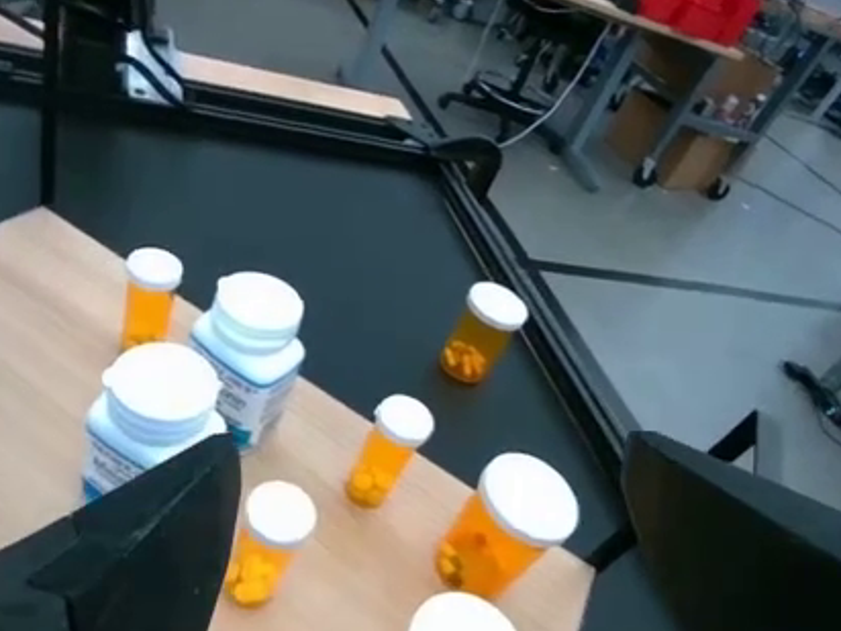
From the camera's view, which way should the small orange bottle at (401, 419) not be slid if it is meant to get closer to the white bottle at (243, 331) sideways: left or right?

Right.

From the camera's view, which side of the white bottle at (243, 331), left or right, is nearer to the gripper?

Right.

